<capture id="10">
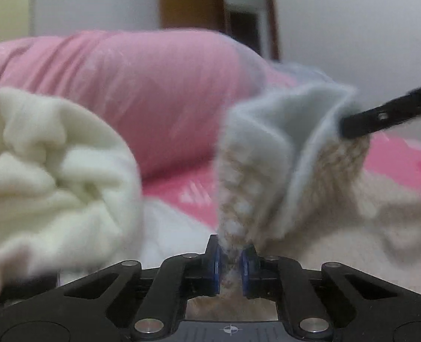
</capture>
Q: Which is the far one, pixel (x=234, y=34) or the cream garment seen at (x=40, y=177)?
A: Pixel (x=234, y=34) is farther.
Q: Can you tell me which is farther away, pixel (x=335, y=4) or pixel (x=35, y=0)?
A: It would be pixel (x=35, y=0).
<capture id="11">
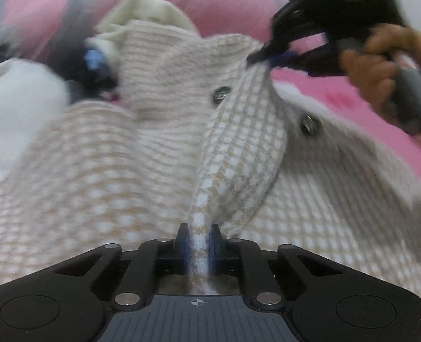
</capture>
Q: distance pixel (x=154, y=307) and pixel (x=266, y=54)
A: Best guess: 25.1 cm.
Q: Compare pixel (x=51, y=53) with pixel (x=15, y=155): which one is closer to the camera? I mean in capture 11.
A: Pixel (x=15, y=155) is in front.
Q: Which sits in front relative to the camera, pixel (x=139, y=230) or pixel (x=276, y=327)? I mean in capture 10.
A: Pixel (x=276, y=327), by the look of it.
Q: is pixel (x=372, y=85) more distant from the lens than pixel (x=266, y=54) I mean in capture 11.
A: no
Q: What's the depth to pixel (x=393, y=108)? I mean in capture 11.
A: Depth: 14.0 cm.
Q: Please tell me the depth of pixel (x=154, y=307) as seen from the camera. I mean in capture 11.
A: Close to 5.9 cm.
